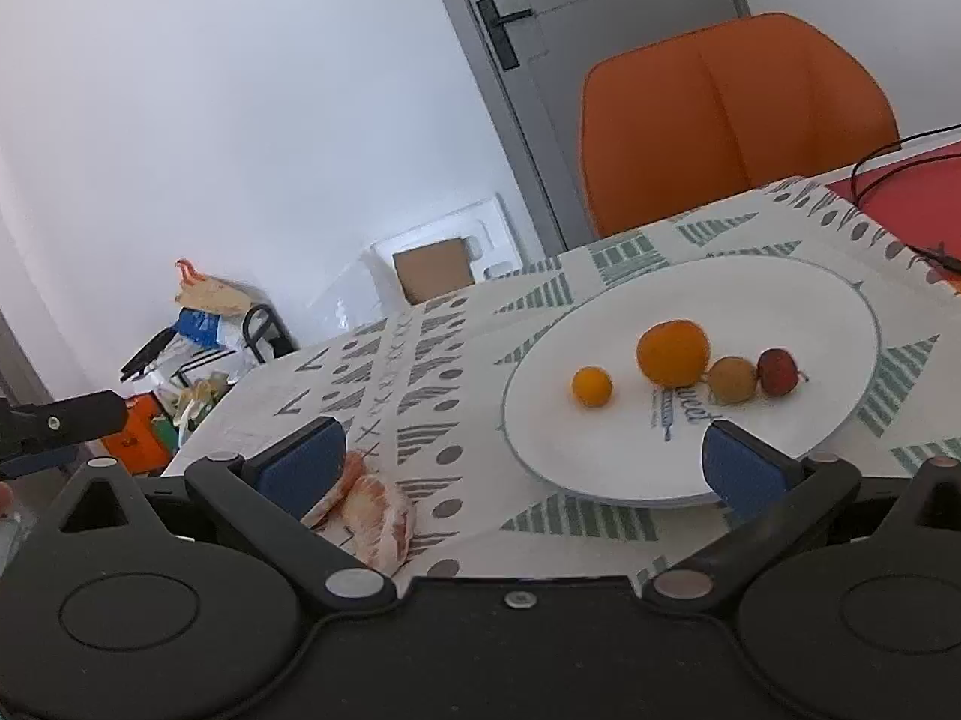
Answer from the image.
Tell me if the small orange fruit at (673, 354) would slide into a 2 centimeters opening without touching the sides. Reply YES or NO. NO
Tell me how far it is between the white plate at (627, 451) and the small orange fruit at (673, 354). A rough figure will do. about 6 centimeters
